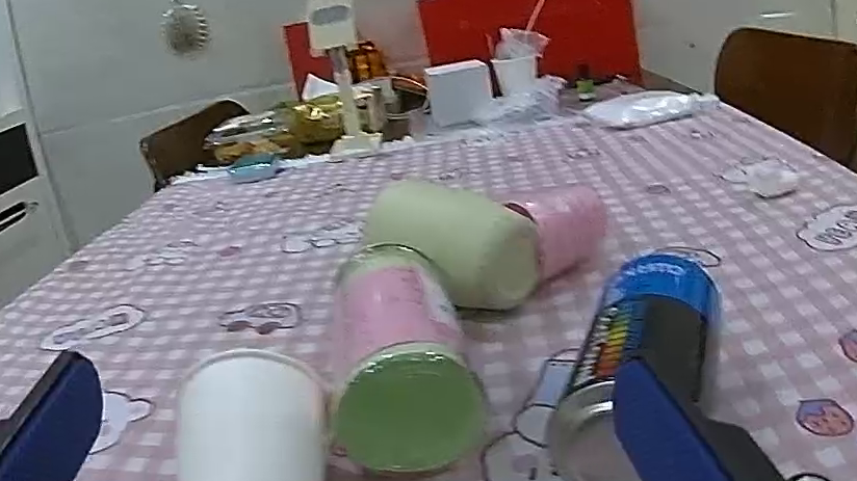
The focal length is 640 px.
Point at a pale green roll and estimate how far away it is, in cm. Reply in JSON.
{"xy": [483, 246], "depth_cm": 37.2}
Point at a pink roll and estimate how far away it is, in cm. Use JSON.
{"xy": [569, 214], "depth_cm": 40.9}
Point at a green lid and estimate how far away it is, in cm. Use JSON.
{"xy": [413, 410], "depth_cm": 25.5}
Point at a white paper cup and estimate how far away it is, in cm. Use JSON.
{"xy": [252, 406], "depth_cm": 24.3}
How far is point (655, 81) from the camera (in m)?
1.024
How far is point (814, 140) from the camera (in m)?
0.680
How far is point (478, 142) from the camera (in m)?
0.836
